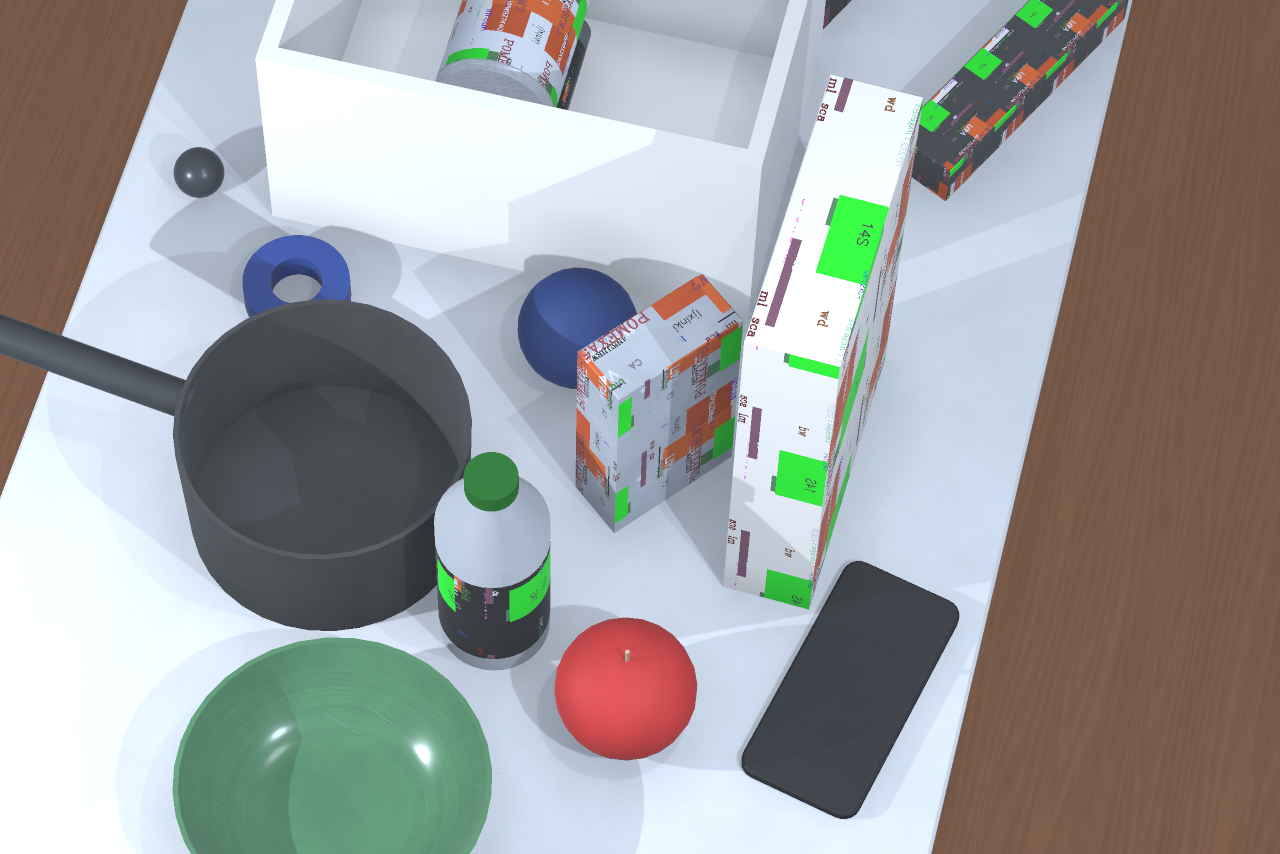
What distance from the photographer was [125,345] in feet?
7.988

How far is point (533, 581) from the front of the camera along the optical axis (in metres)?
2.257

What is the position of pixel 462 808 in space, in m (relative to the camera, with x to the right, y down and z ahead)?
(-0.099, 0.214, 2.265)

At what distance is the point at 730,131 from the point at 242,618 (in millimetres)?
445

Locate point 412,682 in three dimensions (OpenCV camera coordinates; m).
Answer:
(-0.129, 0.145, 2.293)

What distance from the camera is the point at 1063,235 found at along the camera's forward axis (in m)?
2.487

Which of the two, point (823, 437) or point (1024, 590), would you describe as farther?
point (1024, 590)

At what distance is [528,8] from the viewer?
95.15 inches

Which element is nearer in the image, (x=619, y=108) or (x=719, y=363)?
(x=719, y=363)

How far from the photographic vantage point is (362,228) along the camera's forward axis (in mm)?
2469

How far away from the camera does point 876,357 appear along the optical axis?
236.4 centimetres

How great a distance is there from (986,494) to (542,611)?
285mm

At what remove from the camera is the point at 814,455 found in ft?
7.215

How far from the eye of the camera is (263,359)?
2.374m

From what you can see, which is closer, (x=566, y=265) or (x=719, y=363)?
(x=719, y=363)

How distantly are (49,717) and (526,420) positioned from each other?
335 mm

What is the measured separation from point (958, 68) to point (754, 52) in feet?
0.423
